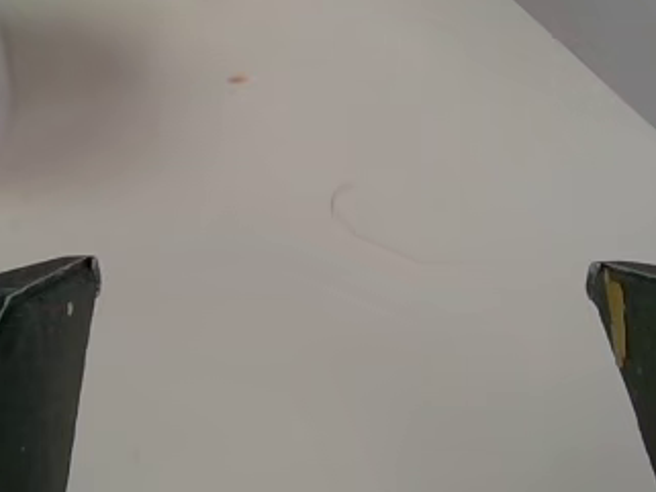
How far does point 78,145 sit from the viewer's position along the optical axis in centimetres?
32.8

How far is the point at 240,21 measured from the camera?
37.0 centimetres

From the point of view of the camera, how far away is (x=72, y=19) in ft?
1.129

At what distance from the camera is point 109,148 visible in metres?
0.332

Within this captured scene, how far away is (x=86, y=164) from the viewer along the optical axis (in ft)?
1.071

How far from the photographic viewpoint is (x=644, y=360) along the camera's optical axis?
0.313 feet

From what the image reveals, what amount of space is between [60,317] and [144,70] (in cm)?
27.7

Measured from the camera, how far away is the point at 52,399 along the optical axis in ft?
0.275

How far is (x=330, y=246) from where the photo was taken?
13.67 inches

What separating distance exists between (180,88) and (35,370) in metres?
0.285

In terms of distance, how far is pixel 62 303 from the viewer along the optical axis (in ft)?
0.297

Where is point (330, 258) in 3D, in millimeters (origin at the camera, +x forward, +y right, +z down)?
(345, 1, 5)

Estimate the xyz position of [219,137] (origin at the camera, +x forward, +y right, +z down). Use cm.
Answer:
(34.9, -4.7, -4.7)

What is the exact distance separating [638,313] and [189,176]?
0.863ft

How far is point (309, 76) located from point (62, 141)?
4.60 inches

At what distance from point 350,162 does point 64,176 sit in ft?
0.409

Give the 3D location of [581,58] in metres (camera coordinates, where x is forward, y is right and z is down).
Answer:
(0.459, 0.143, -0.107)
